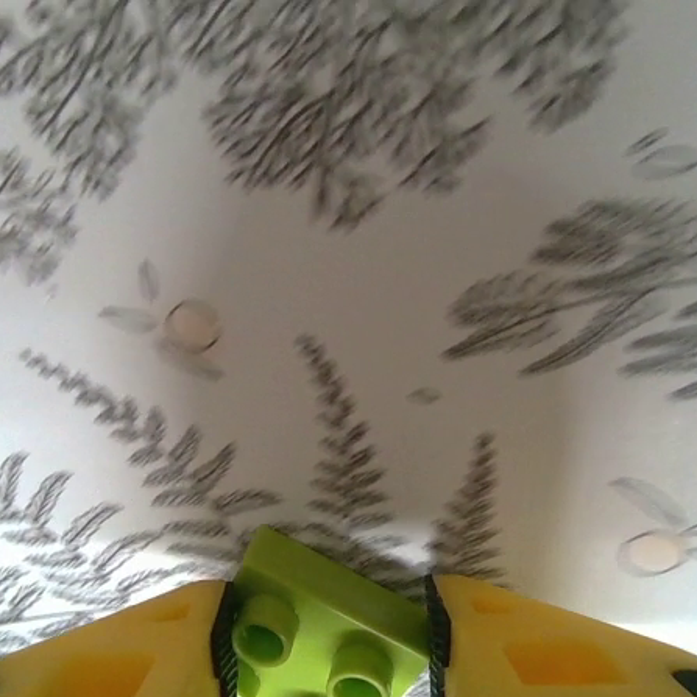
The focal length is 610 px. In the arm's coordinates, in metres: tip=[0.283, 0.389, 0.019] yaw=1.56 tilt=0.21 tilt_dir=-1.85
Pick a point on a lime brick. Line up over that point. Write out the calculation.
Lime brick: pixel (318, 672)
Where the gripper would land: (330, 605)
Gap right in the image ≈ -0.001 m
Gap up in the image ≈ -0.012 m
Image right, in the arm's axes = (cos(yaw), sin(yaw)) = (cos(1.56), sin(1.56)) = (0.011, 1.000)
Image up, in the arm's axes = (-sin(yaw), cos(yaw)) = (-1.000, 0.011)
Move = gap right × image right + gap up × image up = -0.001 × (0.011, 1.000) + (-0.012) × (-1.000, 0.011) = (0.012, -0.001) m
Goal = tip + move = (0.283, 0.389) + (0.012, -0.001) = (0.295, 0.388) m
Length of the move = √(0.012² + (-0.001)²) = 0.012 m
Already lined up (within 0.02 m)? 0.012 < 0.02, so yes
